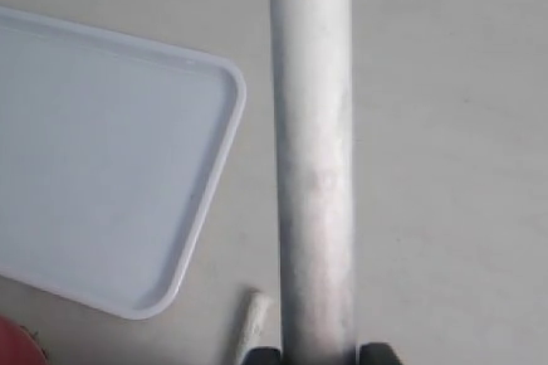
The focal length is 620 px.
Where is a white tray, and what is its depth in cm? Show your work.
Pixel: (69, 144)
Edges: (19, 279), (106, 30)
Size in the image = √((106 - 19)² + (279 - 30)²) = 264 px
Actual size ≈ 20.0 cm
Depth = focal length · actual size / size in the image = 620 · 20.0 / 264 = 47.0 cm
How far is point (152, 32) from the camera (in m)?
0.480
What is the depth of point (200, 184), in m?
0.442
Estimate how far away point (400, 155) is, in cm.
41.9
